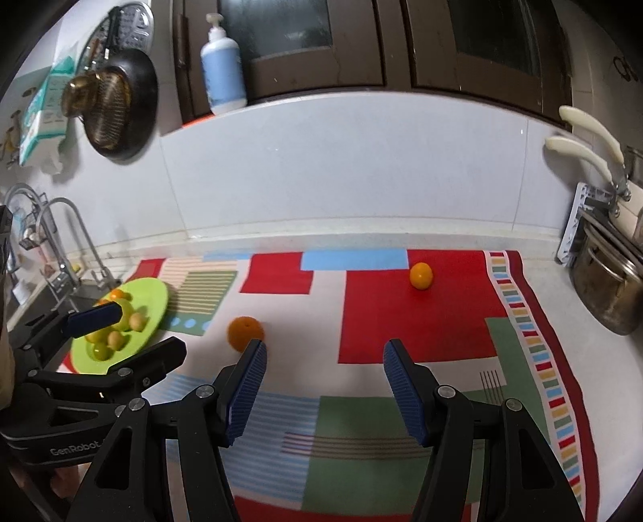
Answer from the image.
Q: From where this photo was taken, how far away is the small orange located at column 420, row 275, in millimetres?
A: 296 mm
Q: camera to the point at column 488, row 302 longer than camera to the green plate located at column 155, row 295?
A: no
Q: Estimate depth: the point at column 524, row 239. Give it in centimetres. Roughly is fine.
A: 32 cm
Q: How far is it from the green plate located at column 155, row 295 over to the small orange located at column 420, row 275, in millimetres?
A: 398 mm
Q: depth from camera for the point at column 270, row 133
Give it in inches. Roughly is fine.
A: 12 in
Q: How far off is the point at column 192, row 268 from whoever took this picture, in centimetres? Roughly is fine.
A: 40 cm
